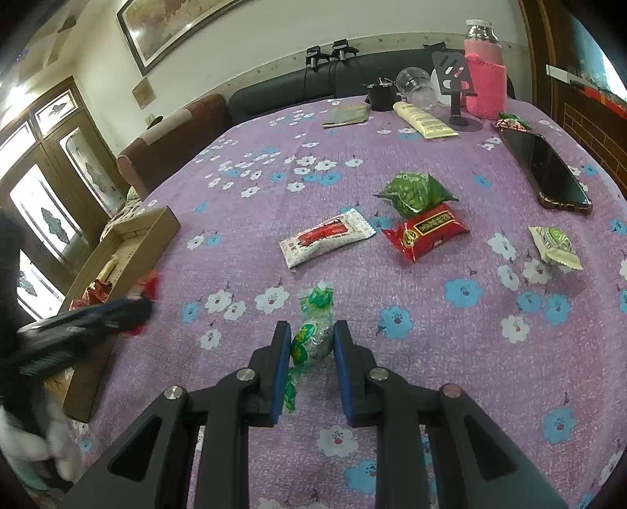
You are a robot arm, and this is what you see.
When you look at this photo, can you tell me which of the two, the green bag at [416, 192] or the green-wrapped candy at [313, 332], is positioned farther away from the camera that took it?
The green bag is further away.
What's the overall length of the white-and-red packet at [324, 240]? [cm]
I'd put the white-and-red packet at [324, 240] at 7.3 centimetres.
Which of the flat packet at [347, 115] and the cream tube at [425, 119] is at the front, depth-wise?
The cream tube, I think.
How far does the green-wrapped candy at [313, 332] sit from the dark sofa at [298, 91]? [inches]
Straight line: 59.9 inches.
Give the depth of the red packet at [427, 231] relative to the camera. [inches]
About 5.8 inches.
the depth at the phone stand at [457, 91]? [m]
Around 0.240 metres.
